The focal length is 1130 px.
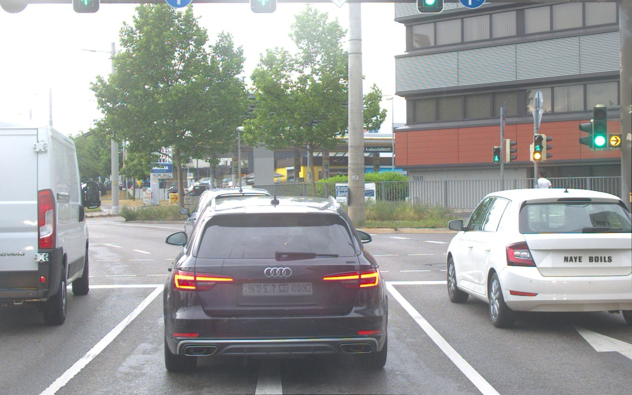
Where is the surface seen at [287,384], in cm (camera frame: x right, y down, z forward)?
(-19, 136, 813)

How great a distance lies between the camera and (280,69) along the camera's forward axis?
46.7m

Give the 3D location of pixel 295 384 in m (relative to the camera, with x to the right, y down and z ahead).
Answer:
(-0.13, 1.36, 8.10)

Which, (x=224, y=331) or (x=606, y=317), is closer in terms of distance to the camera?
(x=224, y=331)

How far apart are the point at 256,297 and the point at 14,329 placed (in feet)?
15.7

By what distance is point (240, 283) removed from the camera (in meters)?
8.05

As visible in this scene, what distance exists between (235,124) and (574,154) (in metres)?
16.5

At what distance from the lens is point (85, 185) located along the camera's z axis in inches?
568

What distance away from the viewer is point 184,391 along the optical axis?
8010 millimetres

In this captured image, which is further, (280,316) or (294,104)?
(294,104)

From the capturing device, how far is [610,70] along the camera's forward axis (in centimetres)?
5250

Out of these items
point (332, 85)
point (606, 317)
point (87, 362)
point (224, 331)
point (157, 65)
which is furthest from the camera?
point (157, 65)

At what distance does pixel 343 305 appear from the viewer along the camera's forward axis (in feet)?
26.7

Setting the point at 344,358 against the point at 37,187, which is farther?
the point at 37,187

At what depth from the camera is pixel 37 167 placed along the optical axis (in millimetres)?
11378

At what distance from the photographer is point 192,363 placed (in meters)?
8.11

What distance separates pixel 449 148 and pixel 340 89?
609 inches

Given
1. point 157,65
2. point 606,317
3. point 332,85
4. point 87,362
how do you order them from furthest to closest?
point 157,65 → point 332,85 → point 606,317 → point 87,362

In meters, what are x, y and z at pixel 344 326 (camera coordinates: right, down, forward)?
(0.22, 0.95, 8.12)

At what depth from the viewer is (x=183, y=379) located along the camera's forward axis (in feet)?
28.9

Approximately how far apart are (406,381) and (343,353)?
0.56 meters

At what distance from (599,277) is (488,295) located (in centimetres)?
168

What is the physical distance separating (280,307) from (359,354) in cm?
66
